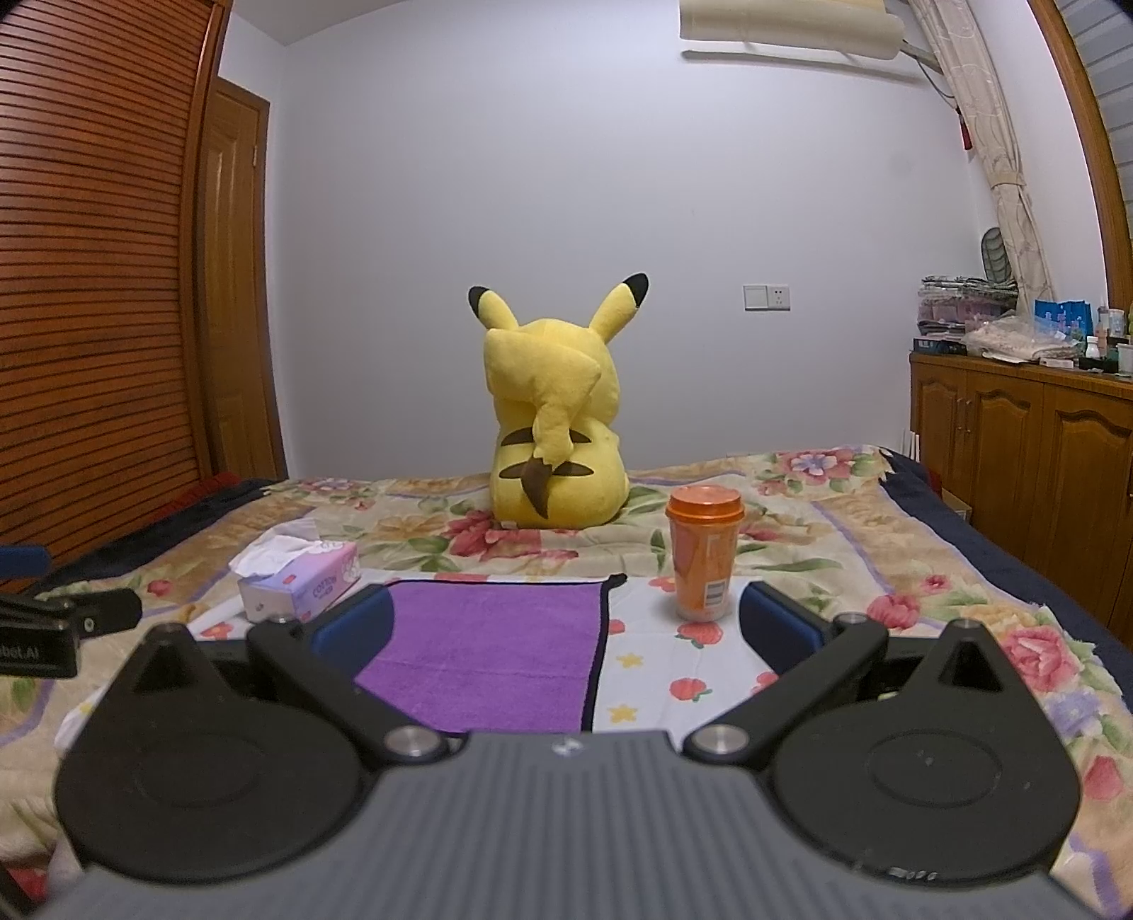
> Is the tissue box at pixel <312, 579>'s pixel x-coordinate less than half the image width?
yes
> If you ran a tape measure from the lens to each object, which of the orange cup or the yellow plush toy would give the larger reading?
the yellow plush toy
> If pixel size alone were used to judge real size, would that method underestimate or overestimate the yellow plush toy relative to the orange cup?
underestimate
